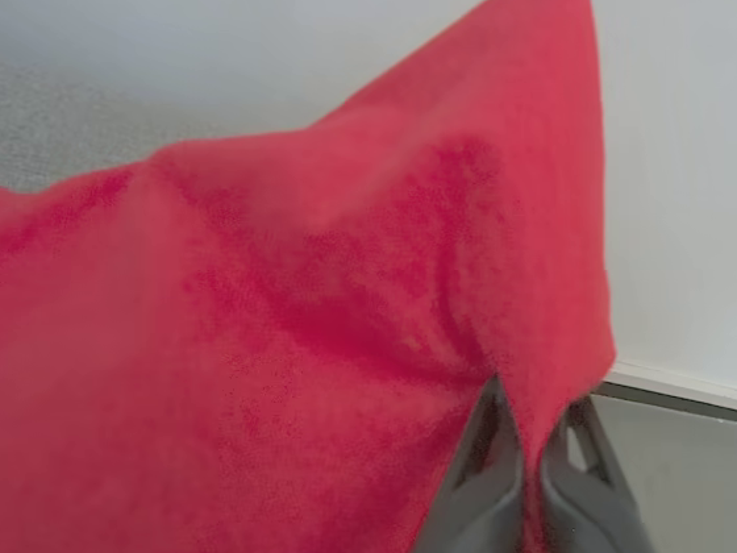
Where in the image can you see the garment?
(109, 443)

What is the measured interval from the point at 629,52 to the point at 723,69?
0.056m

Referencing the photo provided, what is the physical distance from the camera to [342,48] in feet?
1.189

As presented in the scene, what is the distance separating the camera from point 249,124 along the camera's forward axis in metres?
0.403

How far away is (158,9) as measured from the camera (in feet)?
1.183

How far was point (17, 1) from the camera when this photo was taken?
0.367 meters

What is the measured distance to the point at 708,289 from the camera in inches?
18.83

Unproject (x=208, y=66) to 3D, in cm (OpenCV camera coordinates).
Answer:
(-7.6, -10.4, 38.0)

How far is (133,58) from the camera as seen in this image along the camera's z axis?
381 millimetres

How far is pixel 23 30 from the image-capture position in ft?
1.237

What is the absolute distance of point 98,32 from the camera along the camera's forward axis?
0.373 m

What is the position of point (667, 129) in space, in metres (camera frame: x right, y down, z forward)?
(0.175, -0.091, 0.370)
